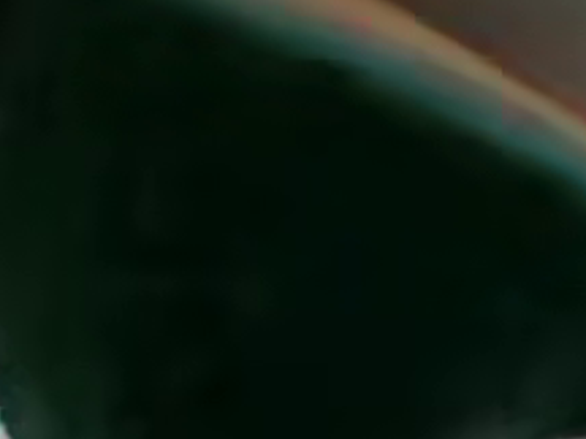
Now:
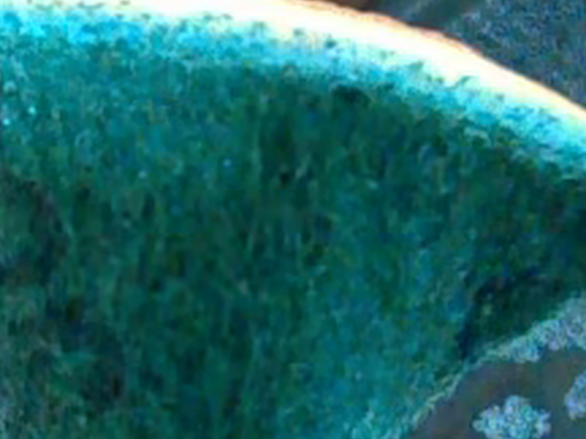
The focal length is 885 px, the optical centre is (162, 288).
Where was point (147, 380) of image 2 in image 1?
moved
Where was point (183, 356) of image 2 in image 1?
moved
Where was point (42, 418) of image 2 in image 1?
moved
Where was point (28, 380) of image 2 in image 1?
moved
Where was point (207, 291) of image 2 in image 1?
moved
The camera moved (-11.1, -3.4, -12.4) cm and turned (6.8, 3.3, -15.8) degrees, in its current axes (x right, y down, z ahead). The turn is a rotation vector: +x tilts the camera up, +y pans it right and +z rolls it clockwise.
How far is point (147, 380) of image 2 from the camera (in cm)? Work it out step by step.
Same point in image 1: it moved, so can't triangulate
Depth: about 6.5 cm
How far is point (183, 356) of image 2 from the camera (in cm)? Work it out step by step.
Same point in image 1: it moved, so can't triangulate
Depth: about 6.5 cm
